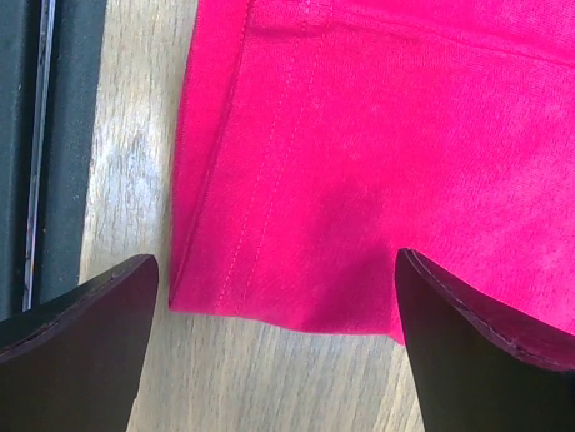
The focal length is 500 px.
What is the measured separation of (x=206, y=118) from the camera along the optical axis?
15.4cm

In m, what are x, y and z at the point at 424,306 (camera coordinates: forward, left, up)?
(0.120, -0.033, -0.022)

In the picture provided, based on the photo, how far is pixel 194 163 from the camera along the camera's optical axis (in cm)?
15.7

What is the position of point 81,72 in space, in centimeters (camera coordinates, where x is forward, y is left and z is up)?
(15.3, 6.4, 4.5)

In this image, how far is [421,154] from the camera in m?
0.158

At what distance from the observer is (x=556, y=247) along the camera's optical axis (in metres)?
0.168

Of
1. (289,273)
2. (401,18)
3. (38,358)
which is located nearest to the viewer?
(38,358)

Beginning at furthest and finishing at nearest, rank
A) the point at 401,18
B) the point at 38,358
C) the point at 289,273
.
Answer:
the point at 289,273 > the point at 401,18 > the point at 38,358

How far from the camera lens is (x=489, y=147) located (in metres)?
0.156

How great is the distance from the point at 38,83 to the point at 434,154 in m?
0.128

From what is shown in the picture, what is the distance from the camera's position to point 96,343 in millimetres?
105

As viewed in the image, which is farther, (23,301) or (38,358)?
(23,301)

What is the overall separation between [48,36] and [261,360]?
130mm

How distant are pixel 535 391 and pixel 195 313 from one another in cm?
12.5

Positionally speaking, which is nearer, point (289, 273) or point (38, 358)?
point (38, 358)

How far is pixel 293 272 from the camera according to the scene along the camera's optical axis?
0.169 m

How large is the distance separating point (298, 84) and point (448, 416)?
9.8 cm

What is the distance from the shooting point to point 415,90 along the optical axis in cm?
15.1

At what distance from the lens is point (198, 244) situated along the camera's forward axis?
0.535 ft

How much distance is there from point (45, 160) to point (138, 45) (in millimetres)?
49

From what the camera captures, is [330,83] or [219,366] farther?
[219,366]

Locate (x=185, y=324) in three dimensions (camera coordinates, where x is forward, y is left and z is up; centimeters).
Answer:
(17.9, 3.7, -3.9)

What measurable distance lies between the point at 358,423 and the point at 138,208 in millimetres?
117
